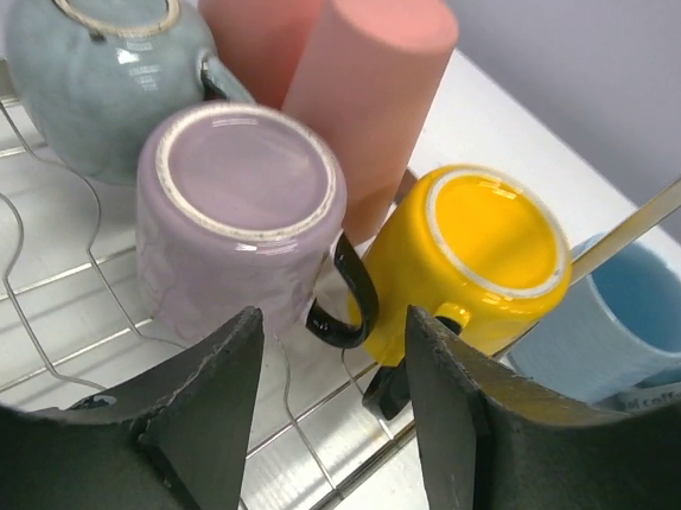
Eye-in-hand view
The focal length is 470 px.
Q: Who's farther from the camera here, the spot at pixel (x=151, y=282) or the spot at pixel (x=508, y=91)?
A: the spot at pixel (x=508, y=91)
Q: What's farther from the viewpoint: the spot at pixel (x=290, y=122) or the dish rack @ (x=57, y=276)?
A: the dish rack @ (x=57, y=276)
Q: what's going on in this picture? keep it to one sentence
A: a black two-fingered gripper is held over a wire dish rack with several colourful mugs and cups, most of them upside down.
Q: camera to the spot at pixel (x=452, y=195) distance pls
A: approx. 21.0 centimetres
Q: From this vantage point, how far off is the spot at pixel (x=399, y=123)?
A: approx. 21.5 centimetres
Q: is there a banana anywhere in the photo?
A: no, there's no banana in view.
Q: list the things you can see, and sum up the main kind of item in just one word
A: mugs
